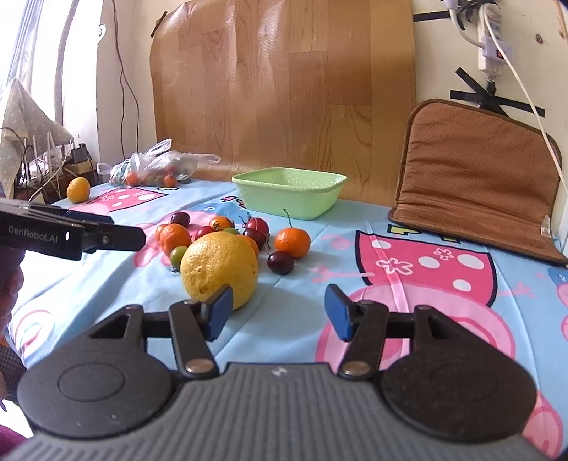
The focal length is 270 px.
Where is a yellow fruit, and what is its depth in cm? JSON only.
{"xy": [219, 258], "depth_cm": 18.2}
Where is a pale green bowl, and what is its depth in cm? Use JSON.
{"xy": [261, 189], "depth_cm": 41.4}
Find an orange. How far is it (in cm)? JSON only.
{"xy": [174, 235], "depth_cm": 26.3}
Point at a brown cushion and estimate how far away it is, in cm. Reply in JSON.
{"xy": [480, 178], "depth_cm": 36.9}
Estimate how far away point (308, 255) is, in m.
0.278
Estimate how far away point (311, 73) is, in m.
0.523
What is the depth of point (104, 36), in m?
0.599
